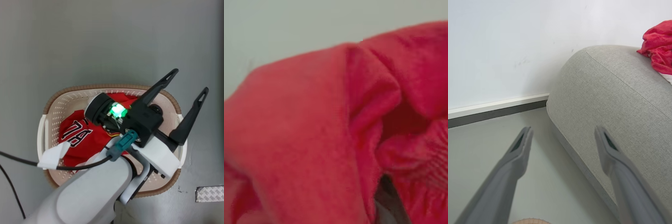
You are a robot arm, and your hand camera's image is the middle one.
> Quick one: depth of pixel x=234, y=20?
I'd estimate 28 cm.
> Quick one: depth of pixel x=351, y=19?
I'd estimate 33 cm.
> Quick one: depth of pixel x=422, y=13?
I'd estimate 35 cm.
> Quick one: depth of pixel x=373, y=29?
I'd estimate 34 cm.
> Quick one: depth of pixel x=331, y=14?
I'd estimate 31 cm.
